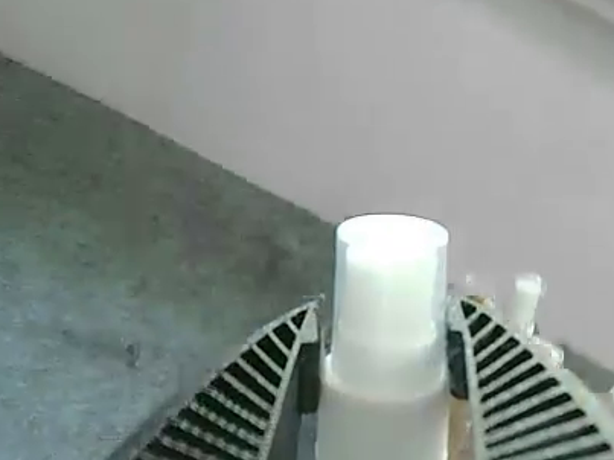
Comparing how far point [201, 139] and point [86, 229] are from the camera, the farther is point [201, 139].
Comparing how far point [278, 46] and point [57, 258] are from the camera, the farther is point [278, 46].
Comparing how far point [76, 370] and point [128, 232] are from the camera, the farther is point [128, 232].
